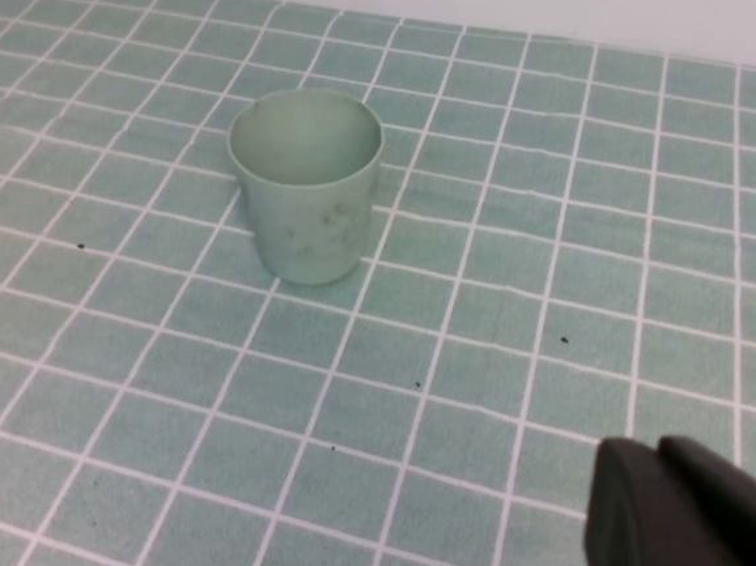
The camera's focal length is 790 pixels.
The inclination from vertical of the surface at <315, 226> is 10°.
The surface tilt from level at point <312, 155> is 81°.
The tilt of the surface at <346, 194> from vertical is 7°.
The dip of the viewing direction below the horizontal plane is 50°.
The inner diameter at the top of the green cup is 72 millimetres.
